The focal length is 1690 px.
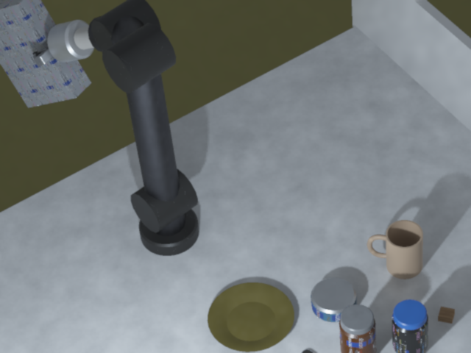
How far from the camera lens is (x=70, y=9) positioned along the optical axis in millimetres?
4699

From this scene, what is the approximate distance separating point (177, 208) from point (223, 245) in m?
0.137

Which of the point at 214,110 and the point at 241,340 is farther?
the point at 214,110

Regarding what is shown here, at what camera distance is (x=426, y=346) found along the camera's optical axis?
3.070 meters

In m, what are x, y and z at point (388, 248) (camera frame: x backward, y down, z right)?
(-3.155, 0.134, 0.287)

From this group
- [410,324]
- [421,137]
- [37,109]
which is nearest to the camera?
[410,324]

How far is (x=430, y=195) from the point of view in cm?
333.1

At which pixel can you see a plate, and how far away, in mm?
[250, 317], 3161 mm

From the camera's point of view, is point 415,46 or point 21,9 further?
point 415,46

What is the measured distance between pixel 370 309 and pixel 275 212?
1.279 feet

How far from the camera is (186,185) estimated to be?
3214mm

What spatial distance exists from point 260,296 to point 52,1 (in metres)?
1.791

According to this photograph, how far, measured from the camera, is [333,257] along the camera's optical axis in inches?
127.79

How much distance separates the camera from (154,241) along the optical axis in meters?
3.262

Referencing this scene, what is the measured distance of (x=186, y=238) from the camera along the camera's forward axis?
10.704ft

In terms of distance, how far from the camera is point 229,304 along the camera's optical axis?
3.179 m

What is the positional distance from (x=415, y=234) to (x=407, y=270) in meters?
0.069

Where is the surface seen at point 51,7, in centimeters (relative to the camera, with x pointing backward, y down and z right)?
(-471.1, -47.2, -51.3)
